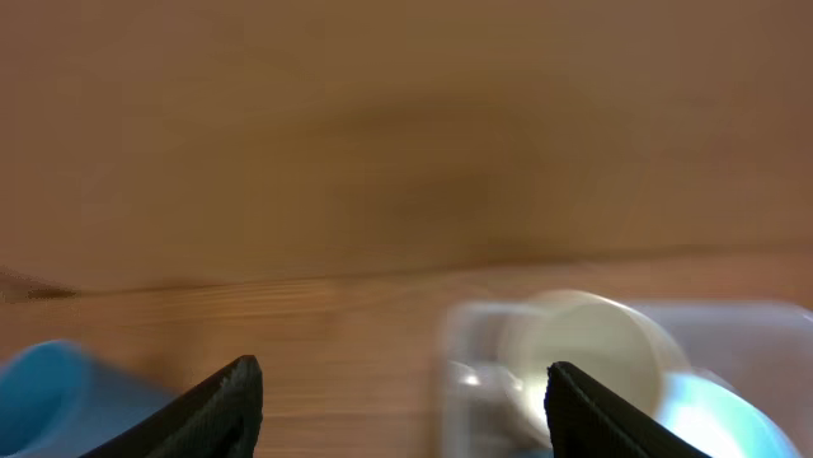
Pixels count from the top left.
the depth move for the beige cup @ column 583, row 346 to reach the blue cup @ column 51, row 382, relative to the camera, is farther
For the beige cup @ column 583, row 346 to get to the blue cup @ column 51, row 382, it must be dragged across the image to the left.
